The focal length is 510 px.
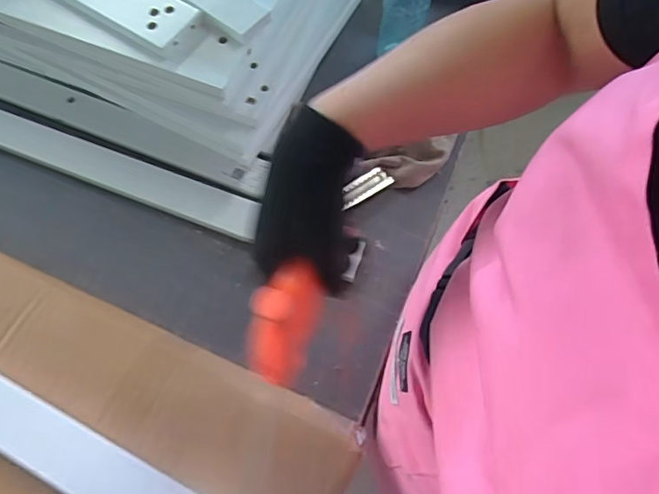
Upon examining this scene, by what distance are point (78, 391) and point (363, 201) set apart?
1.257ft

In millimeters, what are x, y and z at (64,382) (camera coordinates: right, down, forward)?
(-263, 130, 527)

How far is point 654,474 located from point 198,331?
508mm

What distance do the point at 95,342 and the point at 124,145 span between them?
11.17 inches

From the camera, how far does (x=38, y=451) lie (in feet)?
1.63

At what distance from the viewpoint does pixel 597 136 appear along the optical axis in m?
0.21

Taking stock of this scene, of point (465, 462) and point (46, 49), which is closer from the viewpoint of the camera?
point (465, 462)

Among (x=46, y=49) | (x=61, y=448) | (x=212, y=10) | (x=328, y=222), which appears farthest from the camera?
(x=46, y=49)

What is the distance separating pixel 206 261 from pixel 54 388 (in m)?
0.21

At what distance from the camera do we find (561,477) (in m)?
0.21

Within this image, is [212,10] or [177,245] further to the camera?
[177,245]

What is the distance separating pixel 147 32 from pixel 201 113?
0.11 meters

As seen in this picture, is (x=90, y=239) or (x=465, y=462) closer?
(x=465, y=462)

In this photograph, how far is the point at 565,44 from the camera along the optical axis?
30.9 centimetres

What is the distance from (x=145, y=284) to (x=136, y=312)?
3.4 cm

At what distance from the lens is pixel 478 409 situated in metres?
0.28

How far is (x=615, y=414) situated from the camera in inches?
7.69

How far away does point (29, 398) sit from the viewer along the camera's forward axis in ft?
1.71

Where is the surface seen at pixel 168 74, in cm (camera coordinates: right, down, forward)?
(-18.5, -19.9, 56.2)

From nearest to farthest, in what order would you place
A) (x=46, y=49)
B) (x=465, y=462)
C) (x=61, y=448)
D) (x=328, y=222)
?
1. (x=465, y=462)
2. (x=328, y=222)
3. (x=61, y=448)
4. (x=46, y=49)

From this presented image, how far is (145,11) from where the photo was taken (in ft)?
1.83

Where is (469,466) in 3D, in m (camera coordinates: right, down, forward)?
(0.071, 0.109, 0.278)

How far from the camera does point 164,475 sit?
1.633 ft
